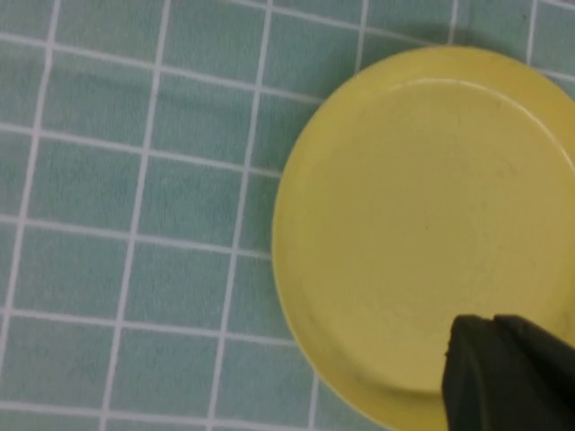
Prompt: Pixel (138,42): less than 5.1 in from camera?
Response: no

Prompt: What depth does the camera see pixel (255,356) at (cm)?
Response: 26.8

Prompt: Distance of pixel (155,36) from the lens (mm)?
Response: 268

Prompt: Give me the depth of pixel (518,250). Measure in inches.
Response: 11.8

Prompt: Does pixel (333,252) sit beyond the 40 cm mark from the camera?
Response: no

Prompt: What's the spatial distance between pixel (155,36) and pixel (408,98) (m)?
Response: 0.133

